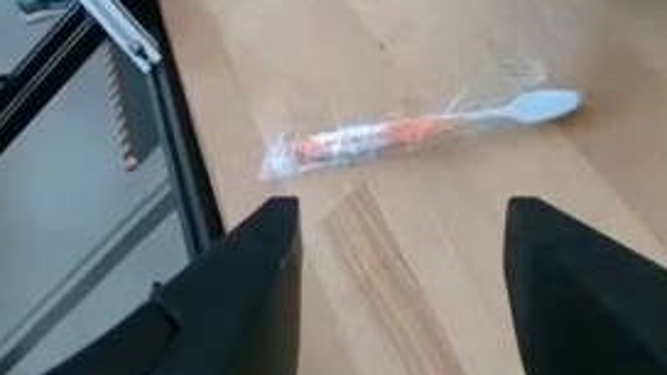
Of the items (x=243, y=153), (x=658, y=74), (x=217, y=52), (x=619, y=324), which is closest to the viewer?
(x=619, y=324)

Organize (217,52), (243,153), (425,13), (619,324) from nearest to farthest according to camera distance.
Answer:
1. (619,324)
2. (425,13)
3. (243,153)
4. (217,52)

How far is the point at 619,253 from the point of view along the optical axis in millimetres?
88

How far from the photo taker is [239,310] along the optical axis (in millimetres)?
73

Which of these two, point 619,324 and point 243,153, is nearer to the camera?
point 619,324

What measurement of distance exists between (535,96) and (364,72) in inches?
5.03

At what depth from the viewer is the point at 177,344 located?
0.07 metres

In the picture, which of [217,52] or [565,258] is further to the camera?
[217,52]

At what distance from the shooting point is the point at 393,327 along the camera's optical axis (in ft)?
1.22

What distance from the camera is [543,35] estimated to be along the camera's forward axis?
381 mm

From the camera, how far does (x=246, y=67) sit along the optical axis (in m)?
0.55

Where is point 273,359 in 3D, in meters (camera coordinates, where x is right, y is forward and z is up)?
(-0.006, 0.082, -0.017)

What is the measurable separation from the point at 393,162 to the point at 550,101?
92mm

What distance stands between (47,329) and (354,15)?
6.479ft

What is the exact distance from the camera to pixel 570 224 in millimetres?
96

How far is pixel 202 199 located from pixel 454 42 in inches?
7.66

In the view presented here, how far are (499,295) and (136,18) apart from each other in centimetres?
45.1

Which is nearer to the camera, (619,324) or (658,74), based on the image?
(619,324)

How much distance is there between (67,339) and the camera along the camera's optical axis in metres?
2.14

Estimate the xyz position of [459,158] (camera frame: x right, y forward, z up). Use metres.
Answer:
(0.061, 0.386, 0.015)

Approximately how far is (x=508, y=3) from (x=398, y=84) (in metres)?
0.07

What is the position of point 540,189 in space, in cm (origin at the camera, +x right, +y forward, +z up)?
(9.0, 34.7, 0.0)

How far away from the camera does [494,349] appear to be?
0.33 metres
